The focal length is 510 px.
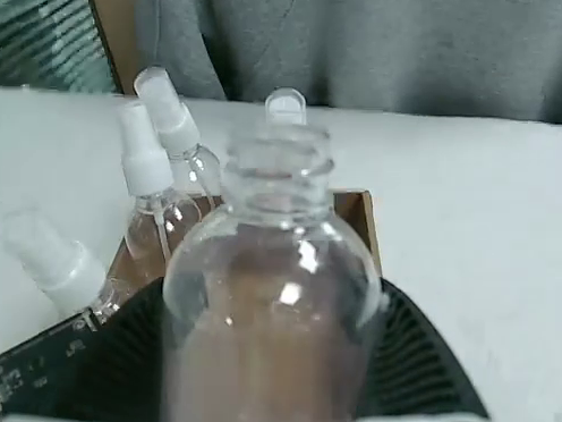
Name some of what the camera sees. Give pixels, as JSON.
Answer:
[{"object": "uncapped bottle", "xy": [269, 307]}]

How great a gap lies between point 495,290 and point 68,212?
12.50 inches

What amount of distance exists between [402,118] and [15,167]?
1.138 ft

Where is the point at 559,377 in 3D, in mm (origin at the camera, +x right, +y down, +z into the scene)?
(146, 87, 270)

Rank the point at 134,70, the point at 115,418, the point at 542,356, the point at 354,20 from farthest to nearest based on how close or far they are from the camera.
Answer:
the point at 134,70, the point at 354,20, the point at 542,356, the point at 115,418

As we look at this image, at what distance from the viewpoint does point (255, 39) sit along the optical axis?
1.493 feet

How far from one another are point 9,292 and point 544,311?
1.111ft

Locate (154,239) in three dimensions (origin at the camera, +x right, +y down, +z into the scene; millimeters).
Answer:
(-61, 14, 247)

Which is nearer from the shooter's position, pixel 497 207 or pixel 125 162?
pixel 125 162

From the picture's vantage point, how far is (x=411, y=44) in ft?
1.344

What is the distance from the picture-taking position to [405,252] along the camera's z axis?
0.351 m

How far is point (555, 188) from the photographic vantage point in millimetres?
379

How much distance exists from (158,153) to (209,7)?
0.906 feet

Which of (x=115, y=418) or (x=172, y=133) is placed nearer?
(x=115, y=418)

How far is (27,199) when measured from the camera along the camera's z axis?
0.422 meters

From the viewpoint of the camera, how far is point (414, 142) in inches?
17.11

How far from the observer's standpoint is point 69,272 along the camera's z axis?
0.613ft

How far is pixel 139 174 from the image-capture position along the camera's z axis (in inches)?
9.04
